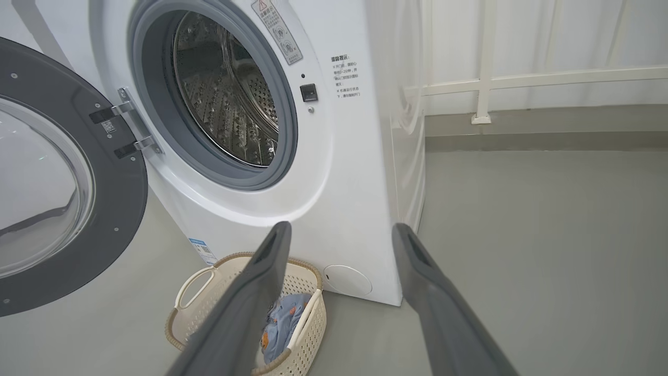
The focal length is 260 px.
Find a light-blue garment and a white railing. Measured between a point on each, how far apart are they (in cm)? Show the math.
Light-blue garment: at (284, 316), depth ≈ 45.2 cm
White railing: at (608, 73), depth ≈ 77.4 cm
Gap in the image plane ≈ 113.5 cm
Depth gap = 77.4 - 45.2 = 32.2 cm
Distance = √(gap in the image plane² + depth gap²) = √(113.5² + 32.2²) = 118.0 cm
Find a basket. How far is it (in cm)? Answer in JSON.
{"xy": [302, 281], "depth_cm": 54.6}
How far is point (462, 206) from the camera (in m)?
0.744
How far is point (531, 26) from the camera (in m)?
0.810
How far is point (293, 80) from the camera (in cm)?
33.1
